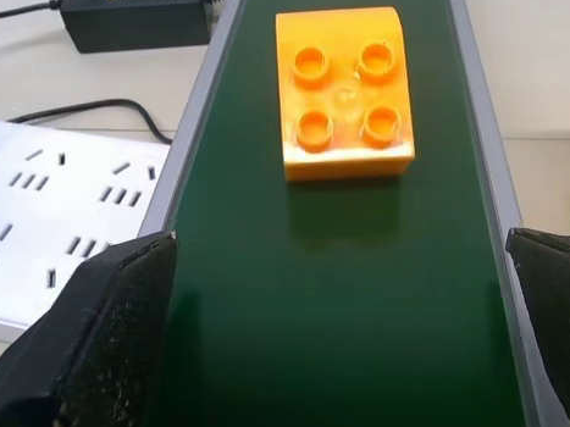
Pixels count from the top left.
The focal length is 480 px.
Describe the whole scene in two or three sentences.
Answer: A yellow-orange toy block with four round studs rests on a shiny dark green surface that looks like a conveyor belt, with grey rails along both sides. To the left are a white power strip with many sockets, a black cable and a black box. Dark gripper fingers show at the lower left and right edges.
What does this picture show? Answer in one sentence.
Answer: It shows a toy building block on a dark green surface with grey edges, seen between two dark gripper fingers.
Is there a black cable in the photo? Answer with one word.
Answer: Yes
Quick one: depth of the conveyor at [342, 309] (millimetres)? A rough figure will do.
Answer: 105 mm
